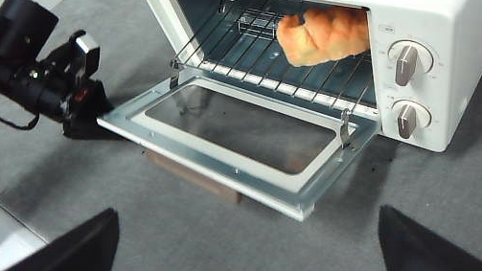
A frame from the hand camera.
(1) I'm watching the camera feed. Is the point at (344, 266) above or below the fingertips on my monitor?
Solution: Below
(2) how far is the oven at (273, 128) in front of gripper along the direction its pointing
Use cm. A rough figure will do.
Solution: About 40 cm
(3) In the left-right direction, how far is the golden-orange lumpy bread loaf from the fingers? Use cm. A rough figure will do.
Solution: 8 cm right
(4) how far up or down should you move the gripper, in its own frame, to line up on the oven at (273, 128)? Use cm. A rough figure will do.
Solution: 14 cm down
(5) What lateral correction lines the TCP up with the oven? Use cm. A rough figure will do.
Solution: 3 cm right
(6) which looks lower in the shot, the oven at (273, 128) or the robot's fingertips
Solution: The robot's fingertips
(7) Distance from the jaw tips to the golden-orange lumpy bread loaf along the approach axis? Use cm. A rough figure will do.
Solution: About 33 cm
